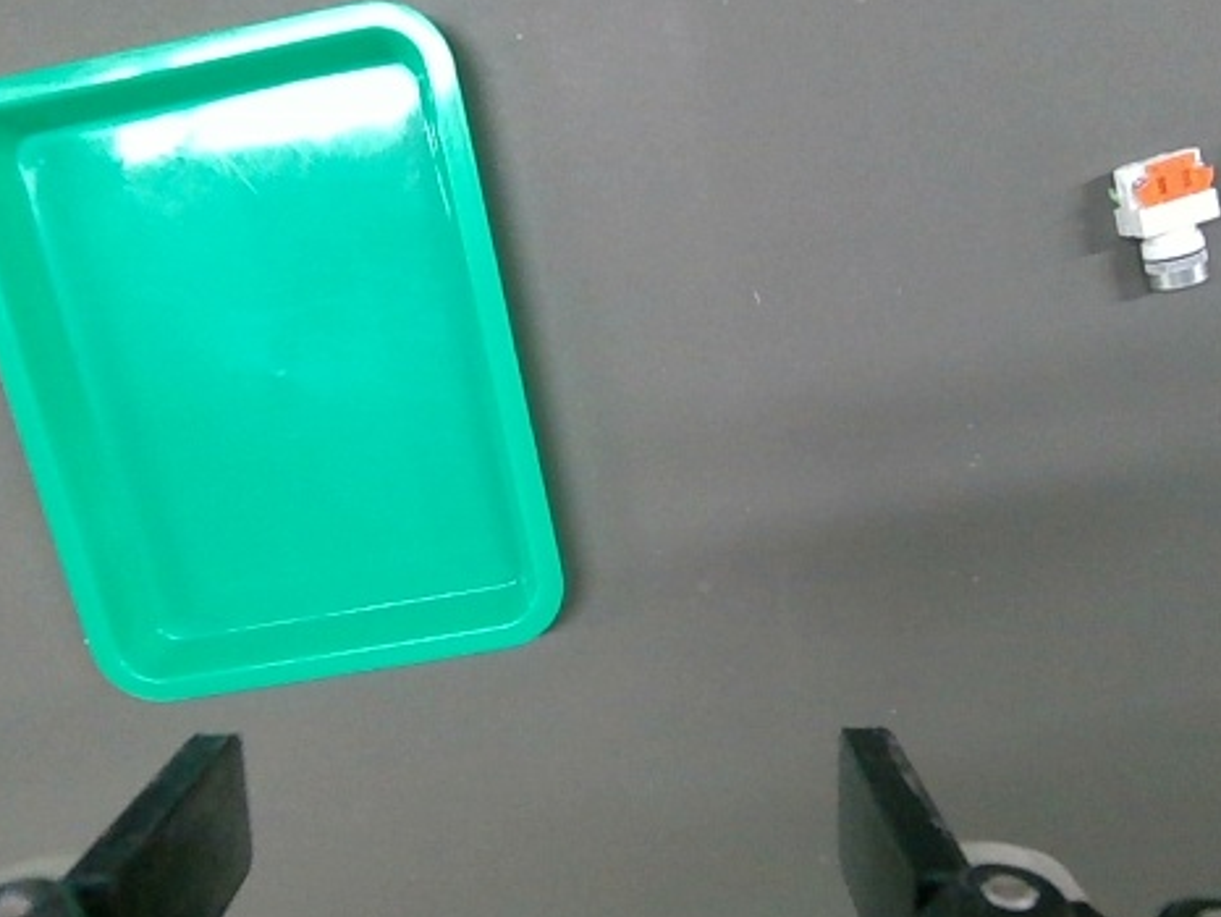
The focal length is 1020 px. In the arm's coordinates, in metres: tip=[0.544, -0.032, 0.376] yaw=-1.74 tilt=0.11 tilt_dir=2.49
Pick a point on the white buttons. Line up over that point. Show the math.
White buttons: pixel (1167, 216)
Going straight down, the gripper lands at: (628, 399)
Gap right in the image: about 0.259 m
Gap up in the image: about 0.092 m
Image right, in the arm's axes = (cos(yaw), sin(yaw)) = (cos(-1.74), sin(-1.74)) = (-0.168, -0.986)
Image up, in the arm's axes = (-sin(yaw), cos(yaw)) = (0.986, -0.168)
Move = gap right * image right + gap up * image up = 0.259 * (-0.168, -0.986) + 0.092 * (0.986, -0.168) = (0.047, -0.271) m
Goal = tip + move = (0.544, -0.032) + (0.047, -0.271) = (0.591, -0.303) m
Distance to move = sqrt(0.047^2 + (-0.271)^2) = 0.275 m
Lined up already (within 0.02 m)? 0.275 >= 0.02, so no
